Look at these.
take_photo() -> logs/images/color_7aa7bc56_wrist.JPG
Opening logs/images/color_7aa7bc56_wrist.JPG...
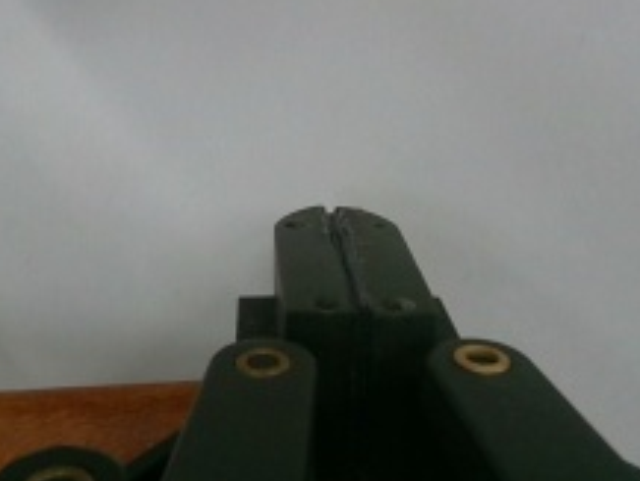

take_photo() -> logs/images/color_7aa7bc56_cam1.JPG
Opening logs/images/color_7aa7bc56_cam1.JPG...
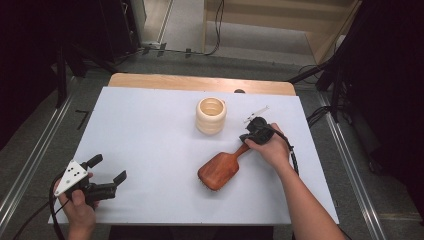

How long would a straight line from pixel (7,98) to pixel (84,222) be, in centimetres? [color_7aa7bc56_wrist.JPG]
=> 3.0
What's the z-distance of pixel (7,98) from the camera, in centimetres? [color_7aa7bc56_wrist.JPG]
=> 12.4
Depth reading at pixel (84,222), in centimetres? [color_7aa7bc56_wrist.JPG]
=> 11.9
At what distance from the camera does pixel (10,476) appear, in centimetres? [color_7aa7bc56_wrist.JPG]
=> 5.8
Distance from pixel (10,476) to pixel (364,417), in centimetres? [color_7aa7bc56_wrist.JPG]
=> 4.3
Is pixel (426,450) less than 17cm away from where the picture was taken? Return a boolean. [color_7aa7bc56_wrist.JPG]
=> true
